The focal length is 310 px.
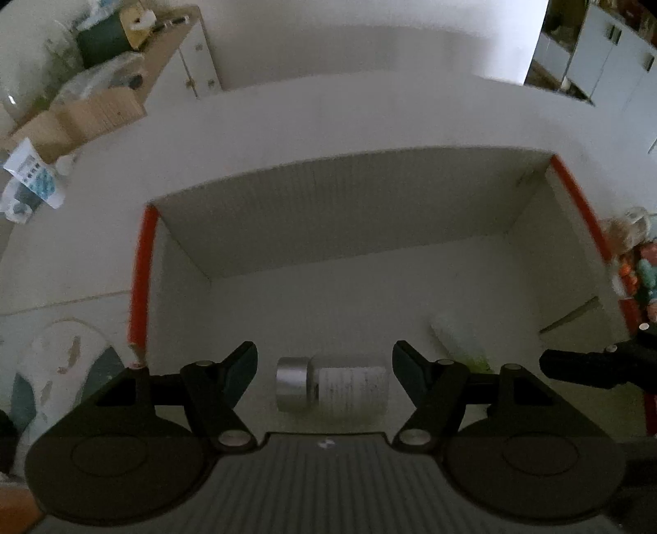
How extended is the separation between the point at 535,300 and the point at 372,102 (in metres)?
0.301

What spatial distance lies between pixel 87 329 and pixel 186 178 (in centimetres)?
19.6

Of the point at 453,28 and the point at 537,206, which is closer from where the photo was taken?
the point at 537,206

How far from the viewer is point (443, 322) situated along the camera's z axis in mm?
219

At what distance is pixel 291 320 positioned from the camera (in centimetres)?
23.2

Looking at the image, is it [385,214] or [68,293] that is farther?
[68,293]

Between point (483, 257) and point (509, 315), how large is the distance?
0.055 m

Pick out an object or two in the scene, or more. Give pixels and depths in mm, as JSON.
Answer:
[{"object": "silver cap", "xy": [293, 385], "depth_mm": 176}]

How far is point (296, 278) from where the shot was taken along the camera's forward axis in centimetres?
24.6

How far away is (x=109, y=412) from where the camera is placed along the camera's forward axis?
2.37 inches

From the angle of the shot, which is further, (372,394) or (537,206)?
(537,206)

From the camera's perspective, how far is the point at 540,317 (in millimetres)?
210

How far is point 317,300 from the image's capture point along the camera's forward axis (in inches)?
9.36

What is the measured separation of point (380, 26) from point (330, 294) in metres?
1.029

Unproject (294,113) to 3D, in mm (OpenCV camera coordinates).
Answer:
(-40, -199, 347)

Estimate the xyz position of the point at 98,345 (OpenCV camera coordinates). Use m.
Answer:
(-0.218, 0.069, 0.230)

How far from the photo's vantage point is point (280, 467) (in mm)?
49

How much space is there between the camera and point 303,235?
217 mm
